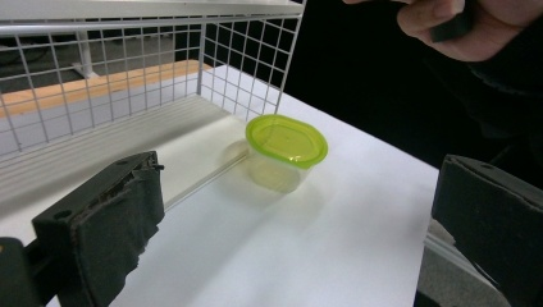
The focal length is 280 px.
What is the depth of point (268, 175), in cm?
33.6
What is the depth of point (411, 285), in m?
0.286
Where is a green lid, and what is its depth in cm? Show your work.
Pixel: (286, 140)
Opposite edges: (247, 125), (326, 154)
Size in the image = √((326 - 247)² + (154 - 125)²) = 84 px
True size ≈ 10.4 cm
Depth = focal length · true size / size in the image = 280 · 10.4 / 84 = 34.7 cm
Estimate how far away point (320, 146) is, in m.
0.347
